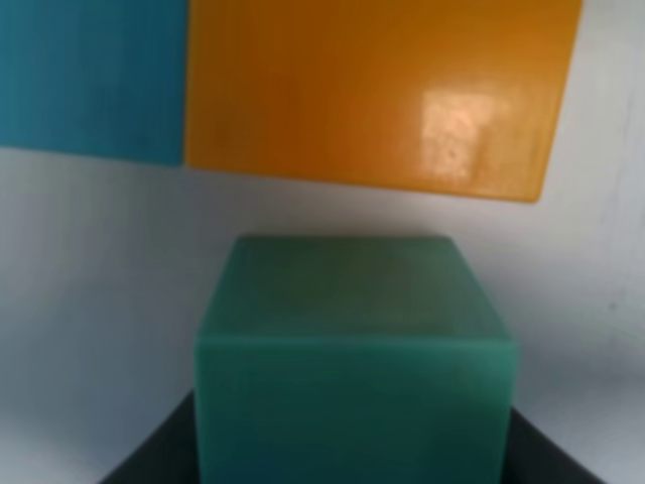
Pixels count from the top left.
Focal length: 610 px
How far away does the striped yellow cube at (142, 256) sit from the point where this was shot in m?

Striped yellow cube not found

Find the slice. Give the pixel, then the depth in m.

Not in the image

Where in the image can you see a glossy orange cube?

(373, 91)

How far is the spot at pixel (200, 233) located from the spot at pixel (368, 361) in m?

Roughly 0.045 m

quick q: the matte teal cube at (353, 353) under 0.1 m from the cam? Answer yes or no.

Yes

